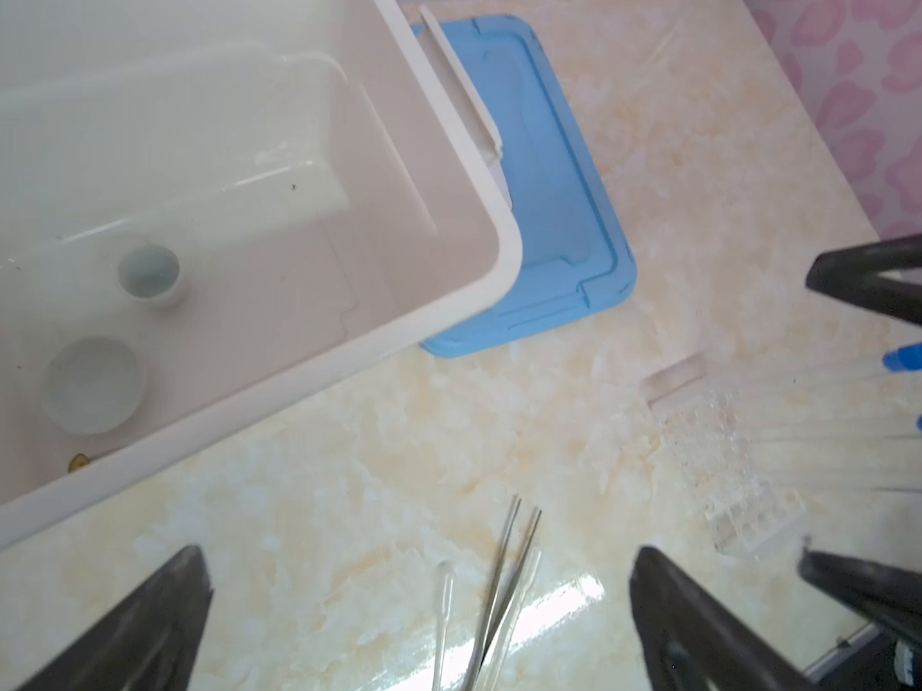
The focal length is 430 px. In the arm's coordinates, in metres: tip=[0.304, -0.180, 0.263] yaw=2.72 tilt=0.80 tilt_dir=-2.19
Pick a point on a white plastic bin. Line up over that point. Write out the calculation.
White plastic bin: at (197, 102)
Going straight down, the gripper lands at: (345, 504)
Offset right in the picture ~ -0.117 m
Offset up in the picture ~ 0.252 m
Picture right, in the arm's axes = (cos(yaw), sin(yaw)) = (cos(2.72), sin(2.72)) = (-0.912, 0.409)
Picture up, in the arm's axes = (-sin(yaw), cos(yaw)) = (-0.409, -0.912)
Move = offset right * picture right + offset up * picture up = -0.117 * (-0.912, 0.409) + 0.252 * (-0.409, -0.912) = (0.004, -0.278) m
New position = tip + move = (0.304, -0.180) + (0.004, -0.278) = (0.308, -0.458) m
Length of the move = sqrt(0.004**2 + (-0.278)**2) = 0.278 m
Lined up already (within 0.02 m)? 0.278 >= 0.02, so no
